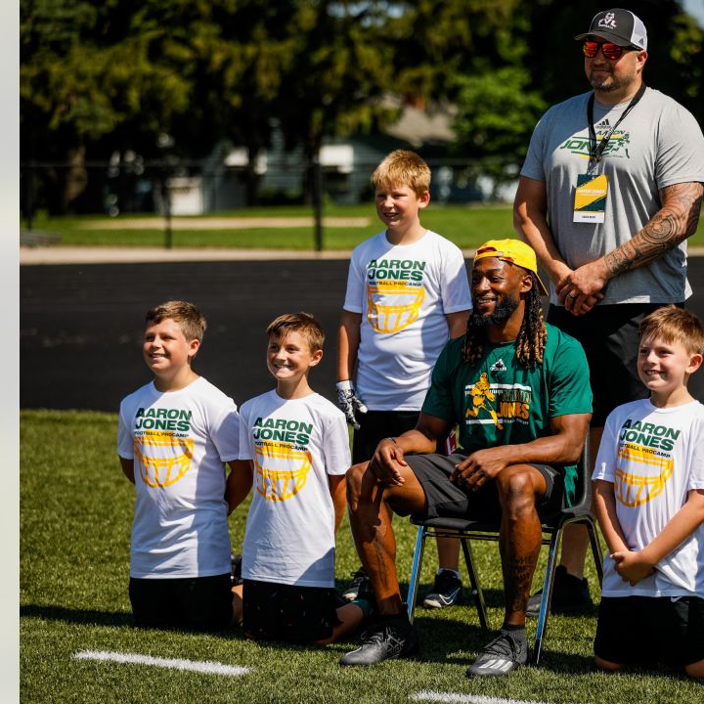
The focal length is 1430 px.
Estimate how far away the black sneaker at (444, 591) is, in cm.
609.8
